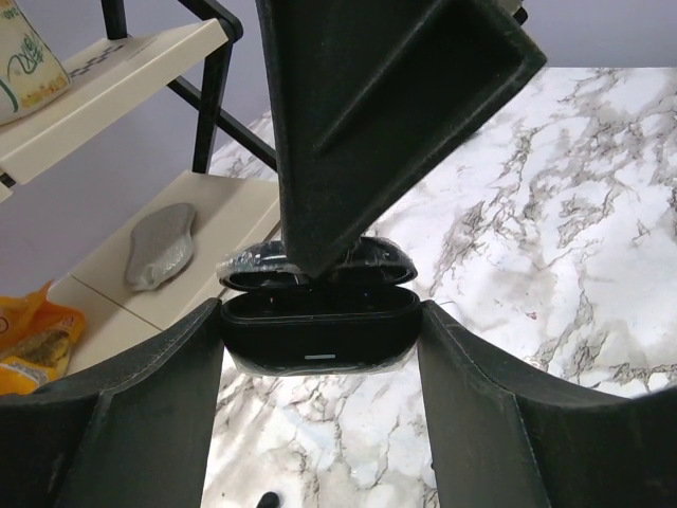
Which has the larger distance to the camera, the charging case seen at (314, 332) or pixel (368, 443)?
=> Pixel (368, 443).
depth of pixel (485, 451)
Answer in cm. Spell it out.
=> Eight centimetres.
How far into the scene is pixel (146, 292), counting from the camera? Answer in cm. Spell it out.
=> Forty-eight centimetres.
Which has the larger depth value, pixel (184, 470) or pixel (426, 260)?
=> Pixel (426, 260).
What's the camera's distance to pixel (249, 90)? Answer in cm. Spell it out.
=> Seventy-seven centimetres.
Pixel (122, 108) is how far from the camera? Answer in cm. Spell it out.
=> Thirty-four centimetres.
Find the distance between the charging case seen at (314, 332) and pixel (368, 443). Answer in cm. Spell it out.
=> Twenty-two centimetres.
